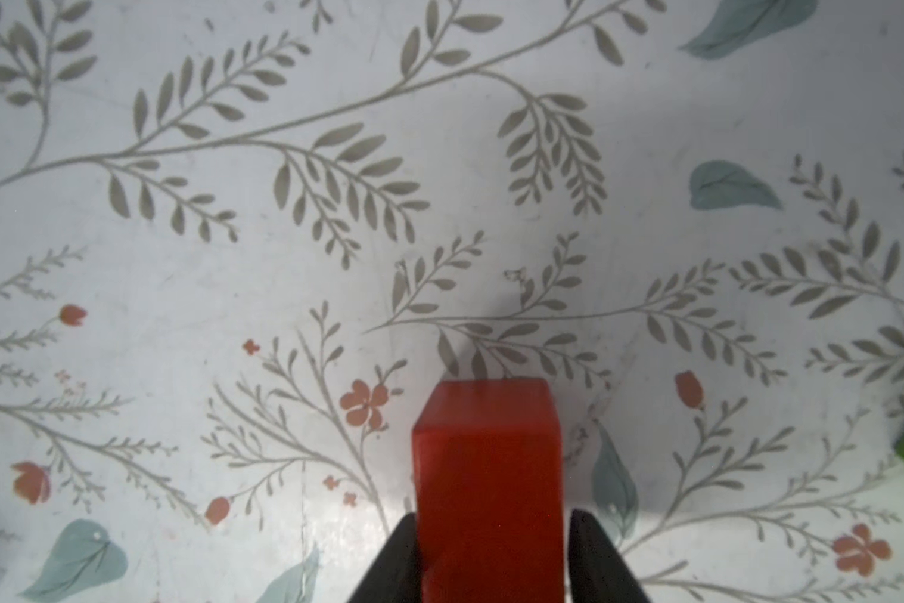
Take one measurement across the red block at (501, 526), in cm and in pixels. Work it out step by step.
Physical size ≈ 2.8 cm
Edges: (417, 529), (563, 525)
Size in pixels = sqrt((563 - 417)^2 + (529 - 525)^2) = 146 px
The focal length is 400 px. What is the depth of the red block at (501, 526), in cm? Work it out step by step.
Depth = focal length * physical size / size in pixels = 400 * 2.8 / 146 = 7.7 cm
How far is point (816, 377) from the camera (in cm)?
10.4
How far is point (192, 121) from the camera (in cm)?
10.2
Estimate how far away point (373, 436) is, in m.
0.109
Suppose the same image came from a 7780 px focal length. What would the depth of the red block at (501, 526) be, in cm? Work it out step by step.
Depth = focal length * physical size / size in pixels = 7780 * 2.8 / 146 = 149.2 cm
